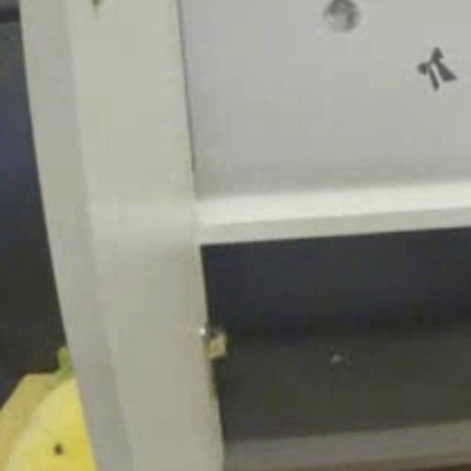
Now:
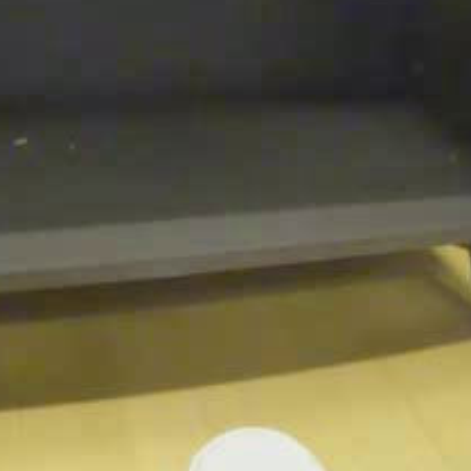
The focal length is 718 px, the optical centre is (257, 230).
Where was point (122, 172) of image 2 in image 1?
[425, 377]
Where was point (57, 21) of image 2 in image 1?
[359, 249]
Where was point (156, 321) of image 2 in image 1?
out of view
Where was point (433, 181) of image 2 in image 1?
out of view
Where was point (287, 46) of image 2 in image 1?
out of view
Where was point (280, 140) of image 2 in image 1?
out of view
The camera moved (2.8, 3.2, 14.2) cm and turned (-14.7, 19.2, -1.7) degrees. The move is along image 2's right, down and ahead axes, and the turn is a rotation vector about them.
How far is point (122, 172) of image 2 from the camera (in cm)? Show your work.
In image 1: (425, 377)
Lens distortion: too large to triangulate
Depth by eye ~ 49.2 cm
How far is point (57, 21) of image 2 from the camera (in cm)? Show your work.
In image 1: (359, 249)
Lens distortion: too large to triangulate
Depth by eye ~ 54.5 cm
